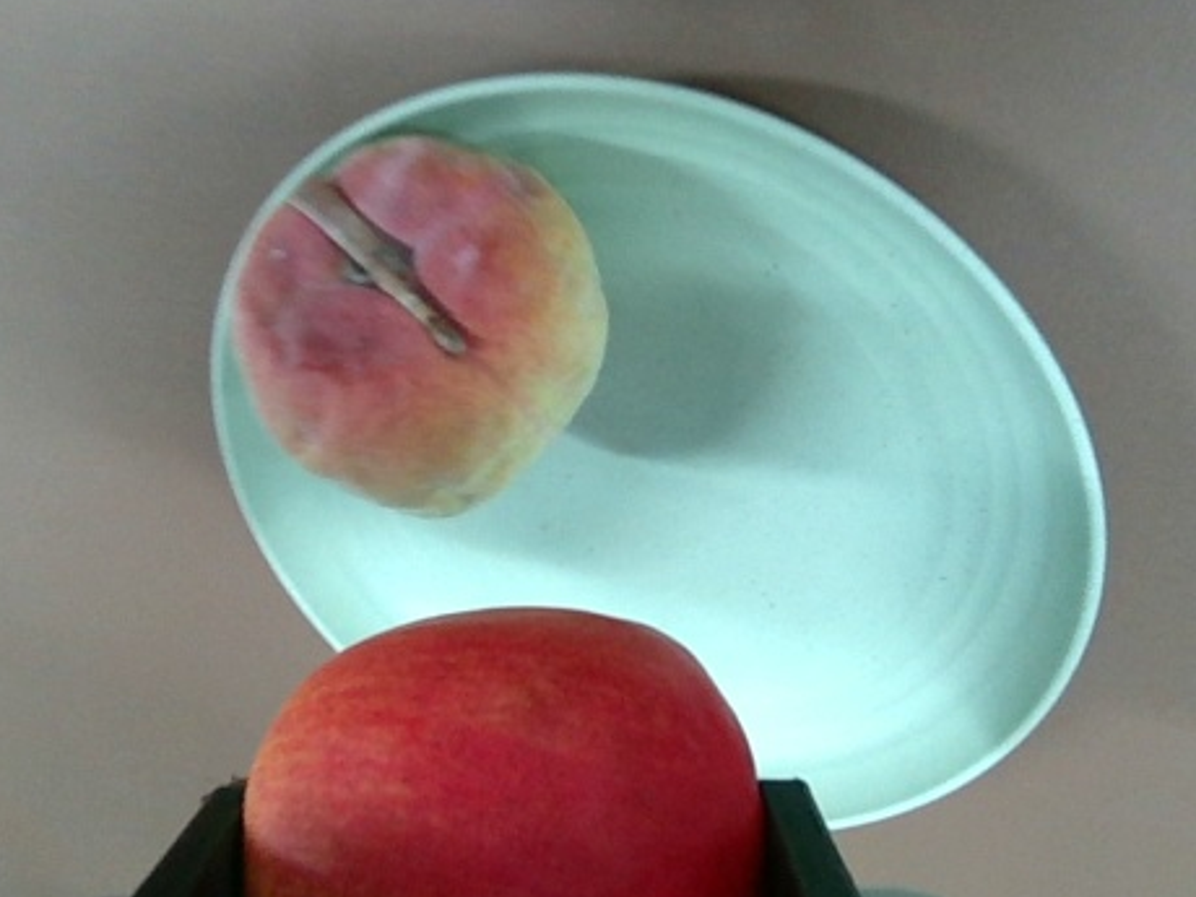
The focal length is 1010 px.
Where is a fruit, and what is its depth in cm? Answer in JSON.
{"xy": [505, 804], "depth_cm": 12.6}
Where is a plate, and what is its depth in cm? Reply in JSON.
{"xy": [822, 471], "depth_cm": 24.6}
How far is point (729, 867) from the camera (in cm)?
13.3
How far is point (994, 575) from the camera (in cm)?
23.8
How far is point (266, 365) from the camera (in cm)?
21.0
